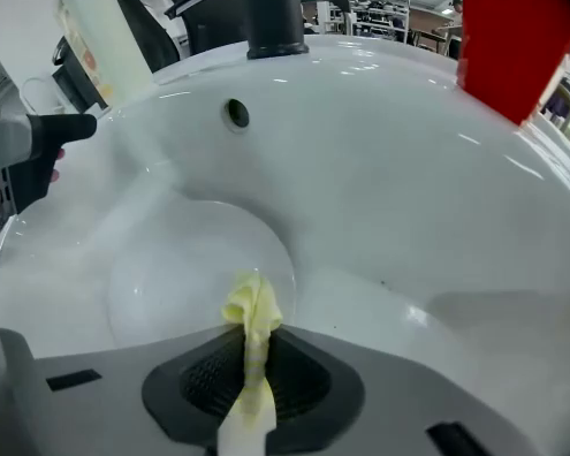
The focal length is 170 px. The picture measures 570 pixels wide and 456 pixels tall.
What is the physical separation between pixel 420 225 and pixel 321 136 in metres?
0.070

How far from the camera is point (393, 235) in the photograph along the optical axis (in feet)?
0.320

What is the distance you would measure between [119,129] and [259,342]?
1.000ft

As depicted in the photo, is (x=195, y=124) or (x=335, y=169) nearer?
(x=335, y=169)

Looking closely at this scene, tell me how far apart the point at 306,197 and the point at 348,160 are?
37 mm

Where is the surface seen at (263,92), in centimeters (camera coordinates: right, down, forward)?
(-1.0, -7.6, 8.4)

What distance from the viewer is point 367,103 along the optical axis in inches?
2.64

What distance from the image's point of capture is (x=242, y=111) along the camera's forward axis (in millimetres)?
95

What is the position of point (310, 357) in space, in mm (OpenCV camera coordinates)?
(12, 55, 63)

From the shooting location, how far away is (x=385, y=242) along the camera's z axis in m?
0.103

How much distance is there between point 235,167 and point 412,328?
0.178 meters

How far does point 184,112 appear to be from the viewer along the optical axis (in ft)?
0.374

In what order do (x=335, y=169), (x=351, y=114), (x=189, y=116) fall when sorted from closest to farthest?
(x=351, y=114)
(x=335, y=169)
(x=189, y=116)

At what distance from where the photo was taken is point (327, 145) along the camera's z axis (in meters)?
0.088

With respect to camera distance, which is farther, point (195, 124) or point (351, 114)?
point (195, 124)

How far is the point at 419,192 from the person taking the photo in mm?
77

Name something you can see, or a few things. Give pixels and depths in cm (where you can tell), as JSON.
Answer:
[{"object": "cloth", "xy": [250, 334], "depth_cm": 8.8}, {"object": "plate", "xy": [184, 271]}]

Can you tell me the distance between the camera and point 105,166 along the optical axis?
0.179m
